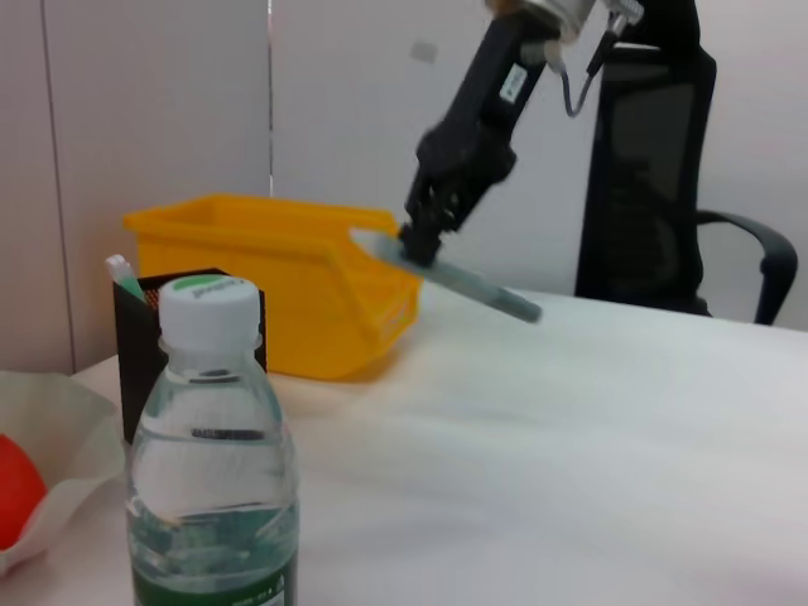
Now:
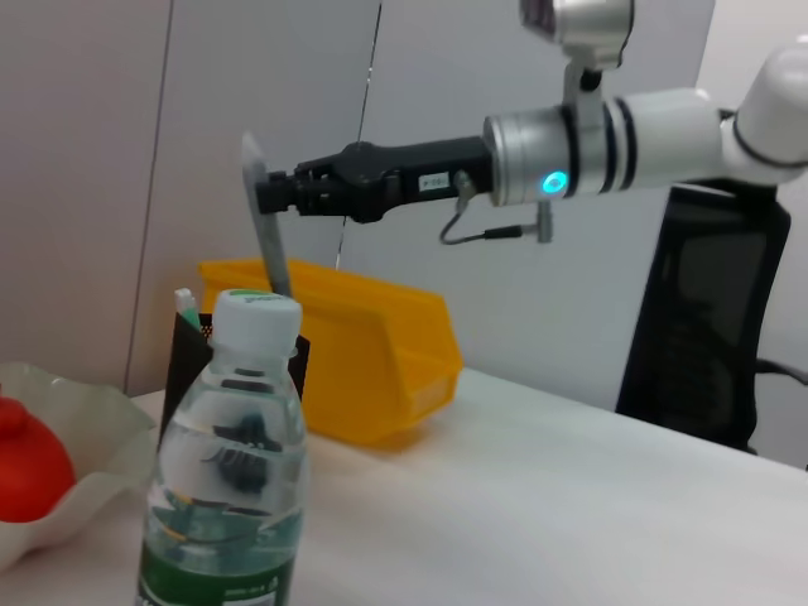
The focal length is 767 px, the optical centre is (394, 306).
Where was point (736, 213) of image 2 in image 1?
[663, 67]
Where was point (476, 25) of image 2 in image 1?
out of view
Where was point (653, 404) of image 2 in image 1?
[602, 271]
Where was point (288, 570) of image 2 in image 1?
[293, 561]
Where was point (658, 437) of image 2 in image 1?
[621, 315]
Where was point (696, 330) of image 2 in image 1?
[635, 191]
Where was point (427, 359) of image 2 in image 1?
[384, 279]
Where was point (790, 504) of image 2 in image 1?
[759, 361]
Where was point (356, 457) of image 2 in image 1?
[331, 395]
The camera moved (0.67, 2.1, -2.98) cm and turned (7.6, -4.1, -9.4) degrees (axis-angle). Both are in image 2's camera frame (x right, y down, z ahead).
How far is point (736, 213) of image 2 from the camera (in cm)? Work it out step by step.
Same point in image 1: (663, 67)
Lens distortion: small
Without the rotation = (663, 67) rotated by (-7.6, 4.1, 9.4) degrees = (745, 220)
Parallax in x = 745 − 736 = 9 px, too small to triangulate
Estimated depth ≈ 183.4 cm
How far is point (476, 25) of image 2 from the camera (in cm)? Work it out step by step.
Same point in image 1: out of view, so can't triangulate
Estimated depth ≈ 94.8 cm
